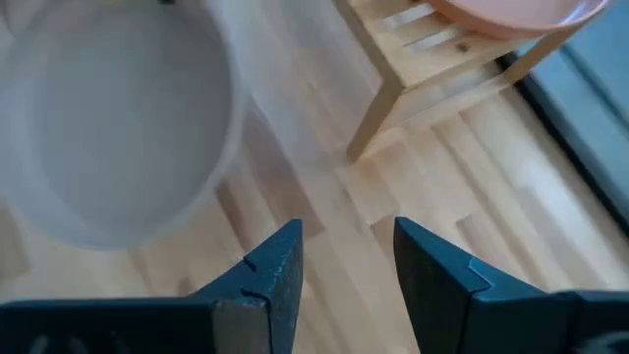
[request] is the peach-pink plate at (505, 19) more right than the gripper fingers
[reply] Yes.
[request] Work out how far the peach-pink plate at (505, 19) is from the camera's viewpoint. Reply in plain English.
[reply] The peach-pink plate at (505, 19) is at a depth of 8.8 inches.
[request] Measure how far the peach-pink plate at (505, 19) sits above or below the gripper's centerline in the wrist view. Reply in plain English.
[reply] According to the wrist camera, the peach-pink plate at (505, 19) sits relative to the claw's center line at 3.2 inches up.
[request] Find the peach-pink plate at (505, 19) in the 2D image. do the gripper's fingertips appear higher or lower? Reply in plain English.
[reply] The gripper's fingertips are lower in the 2D image.
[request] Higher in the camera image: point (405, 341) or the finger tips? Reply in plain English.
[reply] In the camera image, the finger tips appear higher than point (405, 341).
